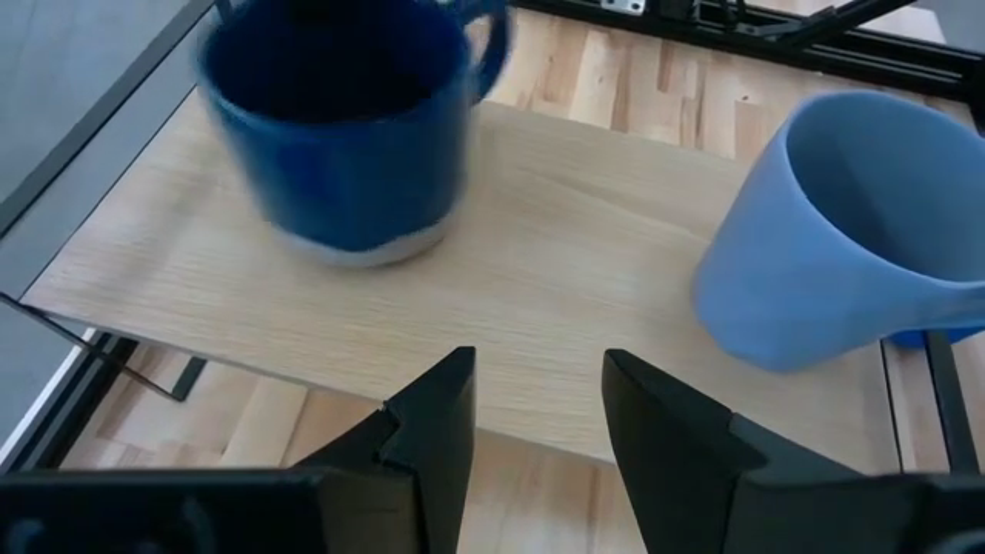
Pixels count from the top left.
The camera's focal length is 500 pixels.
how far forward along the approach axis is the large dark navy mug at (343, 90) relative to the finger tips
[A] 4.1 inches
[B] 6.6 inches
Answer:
B
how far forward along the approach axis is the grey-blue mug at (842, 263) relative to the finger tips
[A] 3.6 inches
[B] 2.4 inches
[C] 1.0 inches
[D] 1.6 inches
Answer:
B
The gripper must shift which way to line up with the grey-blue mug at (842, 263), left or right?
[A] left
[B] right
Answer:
B
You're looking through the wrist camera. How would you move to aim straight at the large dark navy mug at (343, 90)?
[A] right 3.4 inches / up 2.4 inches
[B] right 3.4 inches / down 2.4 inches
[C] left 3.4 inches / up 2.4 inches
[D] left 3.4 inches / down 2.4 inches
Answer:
C
